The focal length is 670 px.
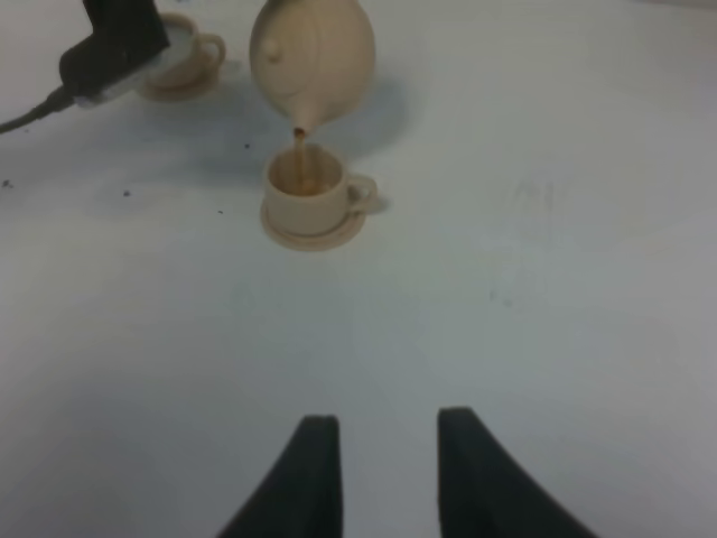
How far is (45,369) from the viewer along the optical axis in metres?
0.402

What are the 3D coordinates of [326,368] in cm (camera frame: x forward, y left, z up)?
(40.0, 1.8, -5.6)

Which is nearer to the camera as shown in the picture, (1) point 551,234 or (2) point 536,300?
(2) point 536,300

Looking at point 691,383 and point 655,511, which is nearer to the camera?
point 655,511

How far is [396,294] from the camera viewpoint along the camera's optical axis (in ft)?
1.425

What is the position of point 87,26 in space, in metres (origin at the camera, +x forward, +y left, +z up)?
(0.637, 0.250, 0.231)

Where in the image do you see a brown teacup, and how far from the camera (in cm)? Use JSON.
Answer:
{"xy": [304, 205], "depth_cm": 43.1}

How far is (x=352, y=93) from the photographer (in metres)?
0.429

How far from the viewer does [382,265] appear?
0.450m

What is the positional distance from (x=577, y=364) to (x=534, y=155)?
18.6 centimetres

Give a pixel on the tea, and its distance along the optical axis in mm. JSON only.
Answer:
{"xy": [299, 135], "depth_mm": 439}

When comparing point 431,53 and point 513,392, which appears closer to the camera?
point 513,392

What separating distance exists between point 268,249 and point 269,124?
13.4 centimetres

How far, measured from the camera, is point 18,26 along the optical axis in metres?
0.640

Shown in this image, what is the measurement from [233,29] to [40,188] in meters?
0.242

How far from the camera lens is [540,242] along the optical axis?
461 mm

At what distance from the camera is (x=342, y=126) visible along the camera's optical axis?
54.2 centimetres

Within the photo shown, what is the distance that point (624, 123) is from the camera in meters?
0.539

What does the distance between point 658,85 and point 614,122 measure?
0.219ft
